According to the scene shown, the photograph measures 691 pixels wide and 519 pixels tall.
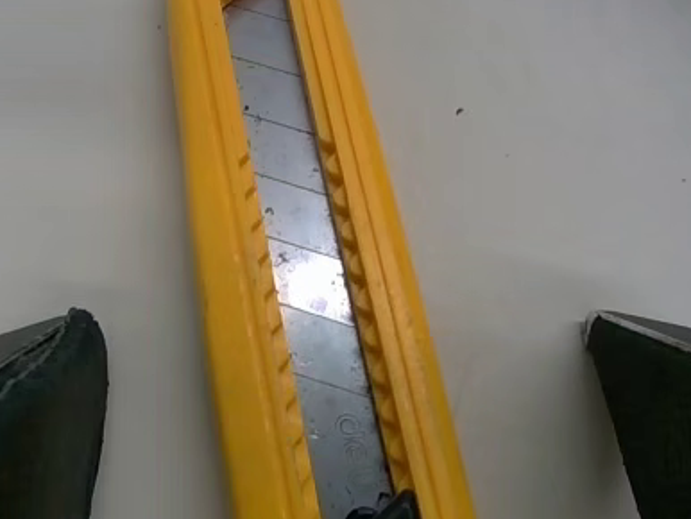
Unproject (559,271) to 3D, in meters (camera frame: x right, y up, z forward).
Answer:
(0.031, -0.002, 0.106)

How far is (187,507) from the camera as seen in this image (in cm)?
9.1

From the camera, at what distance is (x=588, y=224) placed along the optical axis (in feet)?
0.357

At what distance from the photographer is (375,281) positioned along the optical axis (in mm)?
93

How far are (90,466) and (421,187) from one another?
0.200 feet

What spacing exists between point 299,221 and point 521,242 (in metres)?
0.034

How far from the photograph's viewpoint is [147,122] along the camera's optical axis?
0.109 m

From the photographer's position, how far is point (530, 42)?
117 mm

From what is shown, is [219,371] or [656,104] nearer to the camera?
[219,371]

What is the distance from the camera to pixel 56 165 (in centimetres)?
10.7

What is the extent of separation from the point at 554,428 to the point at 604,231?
0.031 meters

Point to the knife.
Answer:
[312,382]

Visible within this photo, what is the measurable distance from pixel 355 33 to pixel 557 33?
0.033m

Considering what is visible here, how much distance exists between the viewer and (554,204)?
0.358 ft

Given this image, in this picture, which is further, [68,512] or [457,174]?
[457,174]

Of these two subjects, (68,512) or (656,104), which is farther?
(656,104)

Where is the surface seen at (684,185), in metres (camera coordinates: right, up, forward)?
(0.053, 0.012, 0.113)

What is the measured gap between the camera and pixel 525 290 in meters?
0.104
